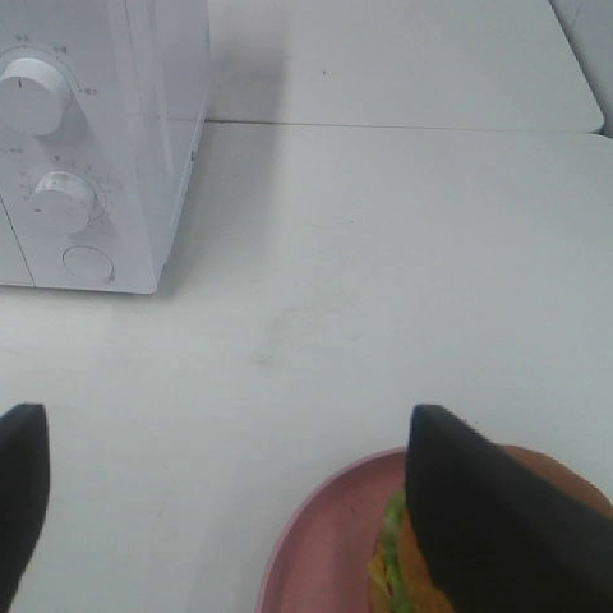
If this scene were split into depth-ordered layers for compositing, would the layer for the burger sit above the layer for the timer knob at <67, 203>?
yes
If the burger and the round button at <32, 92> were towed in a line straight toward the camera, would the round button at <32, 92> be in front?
no
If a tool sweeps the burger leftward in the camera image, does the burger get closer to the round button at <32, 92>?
yes
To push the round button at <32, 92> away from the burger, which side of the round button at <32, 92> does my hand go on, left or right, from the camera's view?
right
